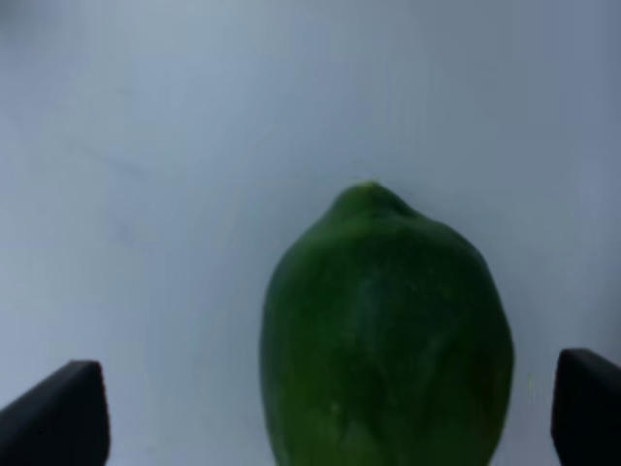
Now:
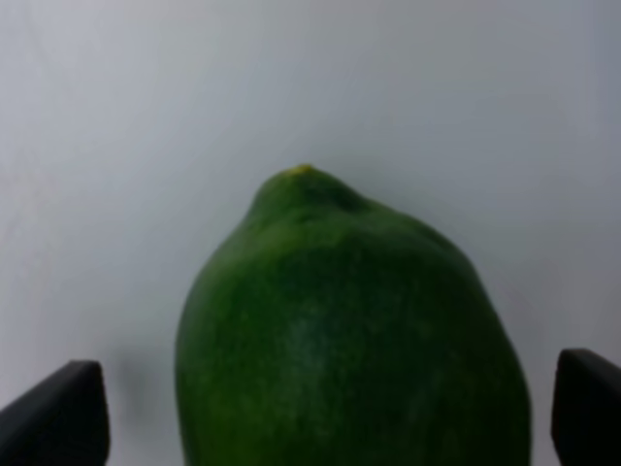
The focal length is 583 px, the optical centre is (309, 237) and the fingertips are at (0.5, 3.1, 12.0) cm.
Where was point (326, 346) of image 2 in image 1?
[381, 295]
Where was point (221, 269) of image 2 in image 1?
[311, 243]
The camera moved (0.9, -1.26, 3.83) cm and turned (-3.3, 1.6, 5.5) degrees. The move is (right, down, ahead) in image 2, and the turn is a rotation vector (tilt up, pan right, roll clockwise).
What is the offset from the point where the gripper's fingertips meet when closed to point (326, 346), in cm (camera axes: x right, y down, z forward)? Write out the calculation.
Match in image 1: (381, 295)
Lens distortion: small
Corrected for the turn = (381, 295) rotated by (3.3, -1.6, -5.5) degrees = (368, 255)
Shift in y = 255 - 346 = -91 px
Pixels from centre = 255 - 237 = 18 px
Depth = (focal length × move down - pixels from centre × move ahead) / shift = (583 × (-1.26) - 18 × 3.83) / (-91) = (-734.58 - 68.94) / (-91) = -803.52 / (-91) = 8.8 cm
Right of the camera = (x - centre x) × depth / focal length = (326 - 309) × 8.8 / 583 = 0.3 cm
Down from the camera = (y - centre y) × depth / focal length = (346 - 237) × 8.8 / 583 = 1.6 cm
From the fingertips = (right, down, depth) - fingertips = (0.3, 1.6, 8.8) - (0.5, 3.1, 12.0) = (-0.2, -1.5, -3.2) cm
Between the fingers? no
